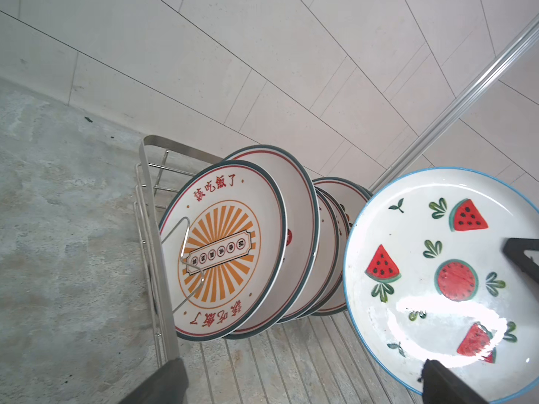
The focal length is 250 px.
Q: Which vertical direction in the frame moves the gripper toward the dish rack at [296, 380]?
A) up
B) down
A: B
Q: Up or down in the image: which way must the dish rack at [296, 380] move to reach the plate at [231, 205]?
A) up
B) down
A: A
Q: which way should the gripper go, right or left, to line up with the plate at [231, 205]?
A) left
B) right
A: A
